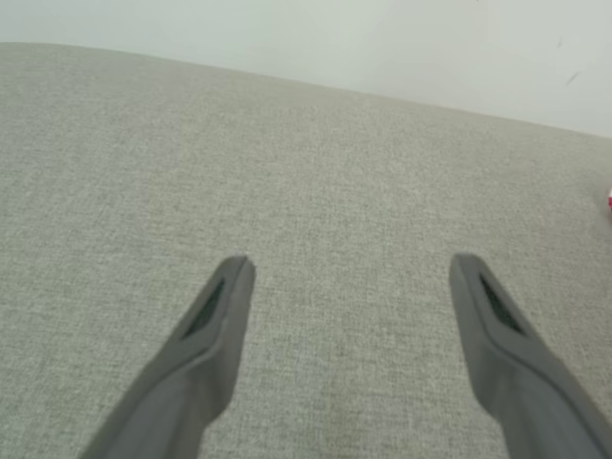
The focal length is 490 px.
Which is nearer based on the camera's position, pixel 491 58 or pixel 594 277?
pixel 594 277

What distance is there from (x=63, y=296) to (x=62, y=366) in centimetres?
3.2

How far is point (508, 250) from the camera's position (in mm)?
241

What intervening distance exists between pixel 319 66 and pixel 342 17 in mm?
61

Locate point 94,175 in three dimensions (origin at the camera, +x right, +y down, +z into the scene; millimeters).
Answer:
(-108, -28, 257)

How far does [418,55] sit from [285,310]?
1.491ft

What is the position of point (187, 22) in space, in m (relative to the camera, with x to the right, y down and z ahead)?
(-0.134, -0.236, 0.563)

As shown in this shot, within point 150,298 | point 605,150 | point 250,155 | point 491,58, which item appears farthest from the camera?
point 491,58

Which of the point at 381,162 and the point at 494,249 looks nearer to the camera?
the point at 494,249

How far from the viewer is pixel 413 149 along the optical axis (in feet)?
1.049

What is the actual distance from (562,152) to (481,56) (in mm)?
250

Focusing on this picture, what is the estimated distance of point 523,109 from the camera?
1.926ft

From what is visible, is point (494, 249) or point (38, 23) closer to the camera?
point (494, 249)

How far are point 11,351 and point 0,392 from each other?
0.053 feet

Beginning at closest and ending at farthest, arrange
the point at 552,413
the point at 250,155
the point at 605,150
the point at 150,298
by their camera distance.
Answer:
the point at 552,413 < the point at 150,298 < the point at 250,155 < the point at 605,150

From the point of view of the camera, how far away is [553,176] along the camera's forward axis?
315mm

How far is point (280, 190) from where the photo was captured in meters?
0.261

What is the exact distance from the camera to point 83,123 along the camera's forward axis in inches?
11.81

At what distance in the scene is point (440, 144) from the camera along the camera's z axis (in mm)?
332

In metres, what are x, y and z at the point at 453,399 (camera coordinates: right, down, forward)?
(0.055, 0.063, 0.177)

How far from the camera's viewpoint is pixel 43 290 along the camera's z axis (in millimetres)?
197

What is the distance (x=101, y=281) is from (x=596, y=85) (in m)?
0.598

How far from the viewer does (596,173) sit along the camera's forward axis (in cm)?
32.8
